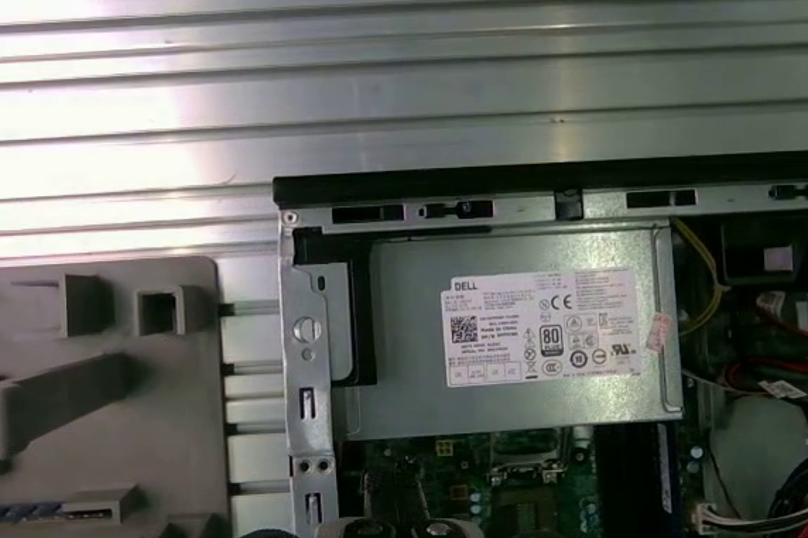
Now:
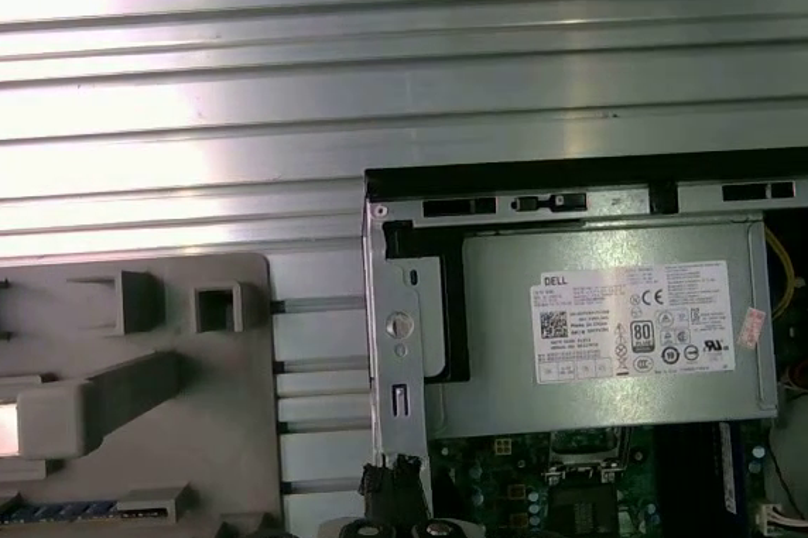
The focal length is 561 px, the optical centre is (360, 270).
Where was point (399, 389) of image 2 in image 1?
[306, 392]
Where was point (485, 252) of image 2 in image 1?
[397, 257]
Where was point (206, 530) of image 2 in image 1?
[153, 530]
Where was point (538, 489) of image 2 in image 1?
[481, 489]
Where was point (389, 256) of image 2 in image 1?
[297, 262]
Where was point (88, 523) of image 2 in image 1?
[33, 524]
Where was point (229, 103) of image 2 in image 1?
[180, 108]
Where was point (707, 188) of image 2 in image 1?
[611, 195]
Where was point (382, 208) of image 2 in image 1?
[291, 215]
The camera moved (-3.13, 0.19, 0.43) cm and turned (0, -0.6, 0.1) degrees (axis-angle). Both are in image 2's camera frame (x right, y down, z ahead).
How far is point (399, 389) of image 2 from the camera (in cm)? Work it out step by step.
Match in image 1: (306, 392)
Lens distortion: small
With the camera's turn undone = (306, 392) rotated by (0, 0.6, -0.1) degrees = (312, 392)
Disparity in x = 312 - 399 = -87 px
Pixels from centre = 312 - 360 = -48 px
Depth = (focal length * move right - pixels from centre * move ahead) / disparity = (561 * (-3.13) - (-48) * 0.43) / (-87) = (-1755.93 - (-20.64)) / (-87) = -1735.29 / (-87) = 19.9 cm
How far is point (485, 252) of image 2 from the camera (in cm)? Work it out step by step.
Match in image 1: (397, 257)
Lens distortion: small
With the camera's turn undone = (397, 257) rotated by (0, 0.6, -0.1) degrees = (403, 257)
Disparity in x = 403 - 485 = -82 px
Pixels from centre = 403 - 360 = 43 px
Depth = (focal length * move right - pixels from centre * move ahead) / disparity = (561 * (-3.13) - 43 * 0.43) / (-82) = (-1755.93 - 18.49) / (-82) = -1774.42 / (-82) = 21.6 cm
